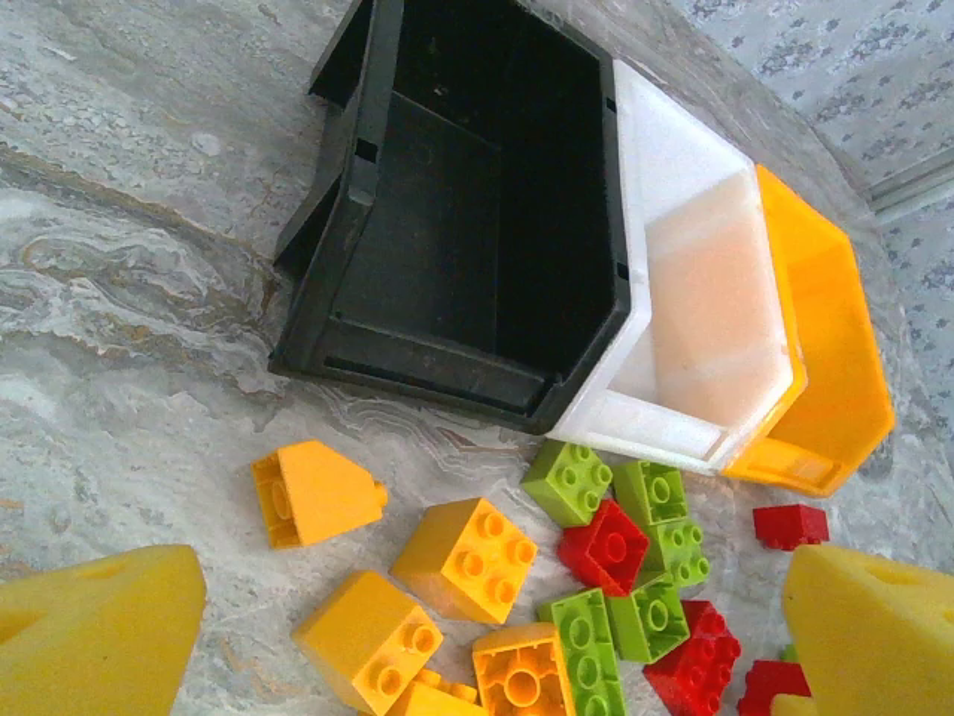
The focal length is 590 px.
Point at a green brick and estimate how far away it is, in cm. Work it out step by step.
Location: (568, 481)
Endpoints: (532, 463), (600, 501)
Size in the image = √((600 - 532)² + (501 - 463)²) = 78 px
True size ≈ 3.5 cm
Depth = focal length × true size / size in the image = 590 × 3.5 / 78 = 26.5 cm
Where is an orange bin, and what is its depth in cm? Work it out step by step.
Location: (832, 416)
Endpoints: (804, 493), (833, 226)
Size in the image = √((833 - 804)² + (493 - 226)²) = 269 px
True size ≈ 18.1 cm
Depth = focal length × true size / size in the image = 590 × 18.1 / 269 = 39.7 cm
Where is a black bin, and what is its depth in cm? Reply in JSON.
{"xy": [452, 246], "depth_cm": 28.9}
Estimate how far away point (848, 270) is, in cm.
39.8
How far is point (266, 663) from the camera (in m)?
0.190
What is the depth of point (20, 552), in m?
0.162
